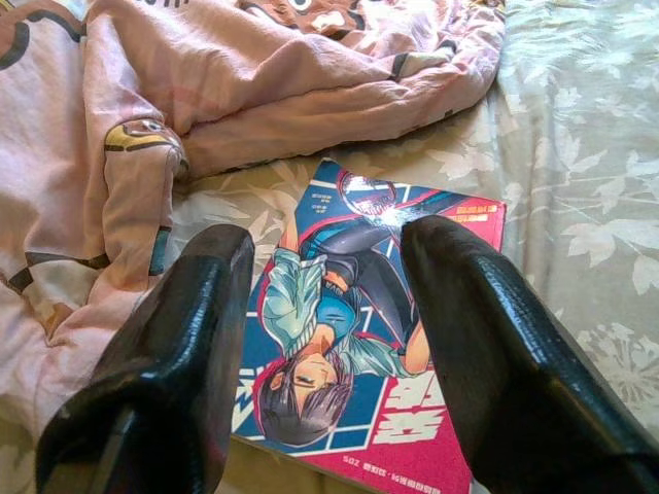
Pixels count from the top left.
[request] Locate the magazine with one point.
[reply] (386, 341)
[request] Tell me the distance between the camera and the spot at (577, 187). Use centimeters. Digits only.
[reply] 31.5
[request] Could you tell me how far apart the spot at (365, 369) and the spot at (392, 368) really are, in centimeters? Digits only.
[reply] 1.6
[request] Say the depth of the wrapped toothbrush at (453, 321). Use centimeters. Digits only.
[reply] Wrapped toothbrush not found.
